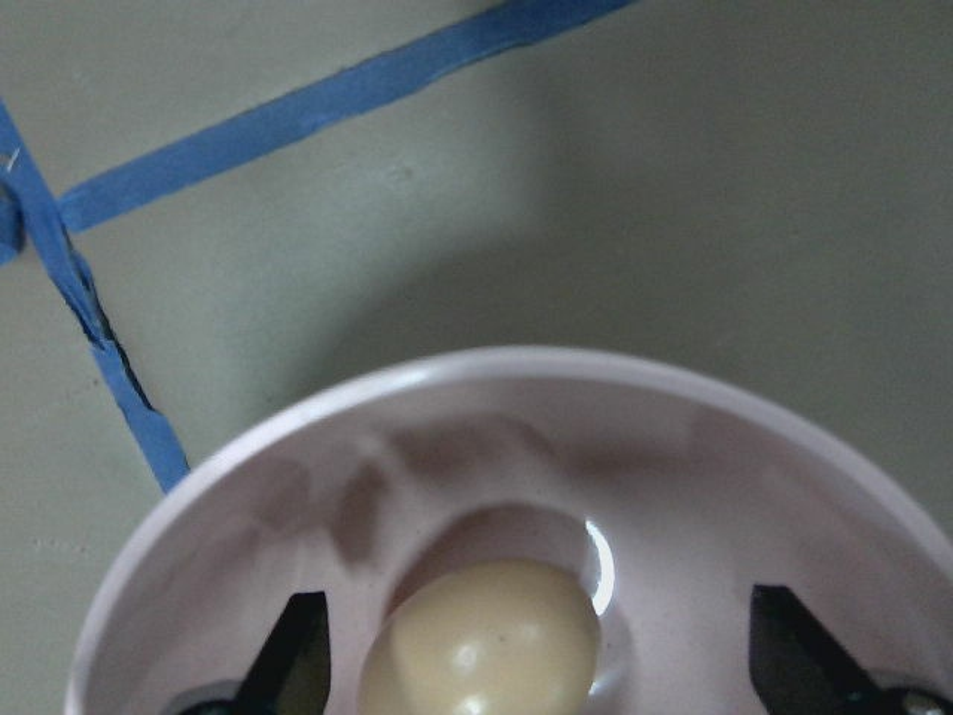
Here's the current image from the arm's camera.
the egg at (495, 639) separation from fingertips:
23 mm
